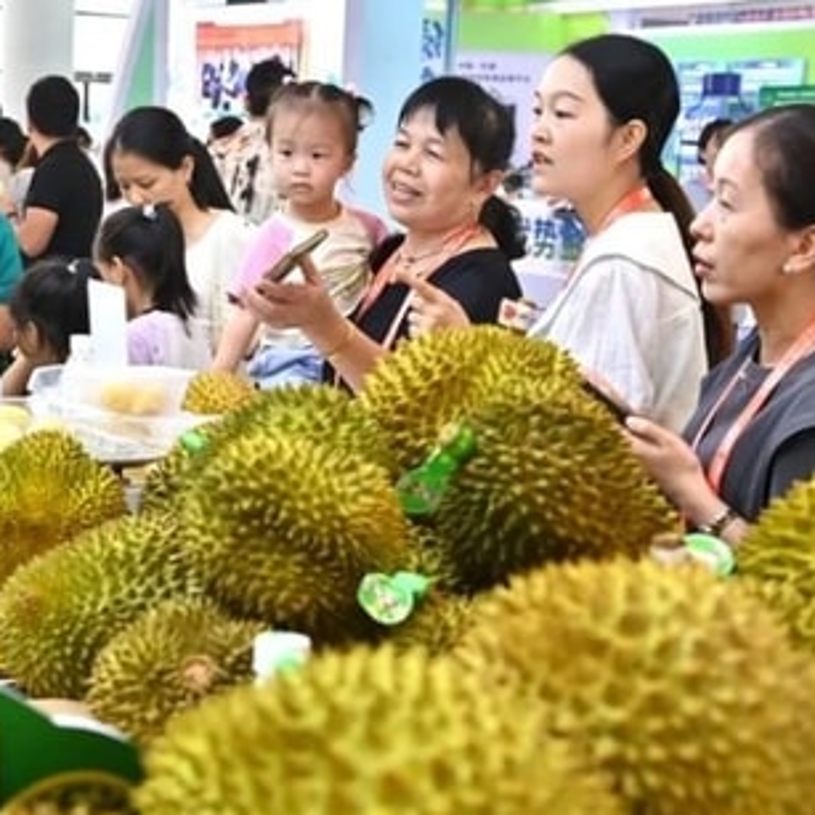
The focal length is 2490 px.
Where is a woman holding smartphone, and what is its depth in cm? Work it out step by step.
Location: (428, 242)
Edges: (325, 375), (505, 107)
Apparent size = √((505 - 325)² + (375 - 107)²) = 323 px
Real size ≈ 47.9 cm
Depth = focal length × real size / apparent size = 2490 × 47.9 / 323 = 369.3 cm
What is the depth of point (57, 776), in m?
1.725
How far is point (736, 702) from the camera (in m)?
1.672
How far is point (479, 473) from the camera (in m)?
2.101
